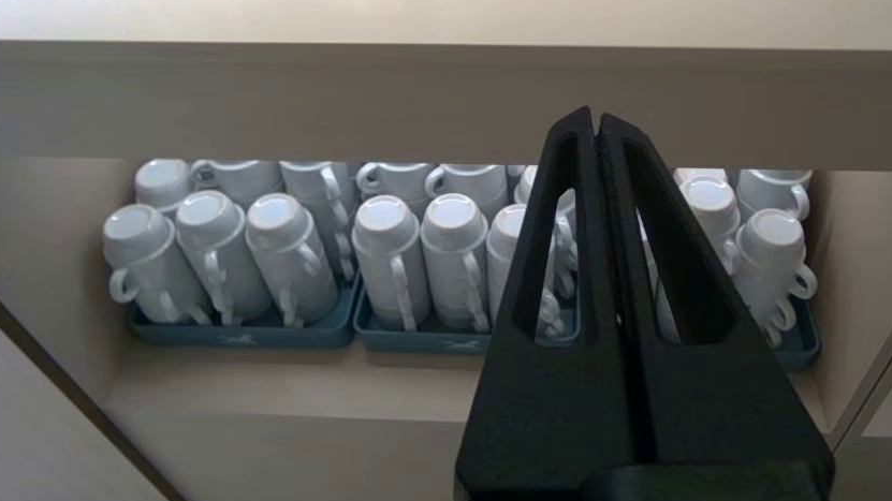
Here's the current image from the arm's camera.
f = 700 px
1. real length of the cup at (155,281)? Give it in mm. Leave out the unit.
144
